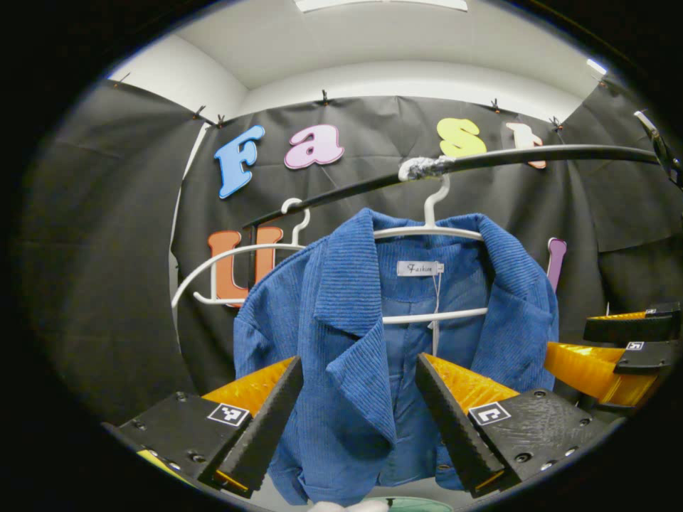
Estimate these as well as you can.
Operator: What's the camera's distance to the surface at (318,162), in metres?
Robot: 0.715
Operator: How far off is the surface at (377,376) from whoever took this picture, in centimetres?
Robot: 16.3
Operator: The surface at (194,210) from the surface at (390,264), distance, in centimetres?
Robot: 85.7
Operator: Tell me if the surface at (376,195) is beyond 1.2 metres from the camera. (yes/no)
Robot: No
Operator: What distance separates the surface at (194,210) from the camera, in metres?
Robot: 0.746
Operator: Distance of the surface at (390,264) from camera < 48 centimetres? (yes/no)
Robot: Yes
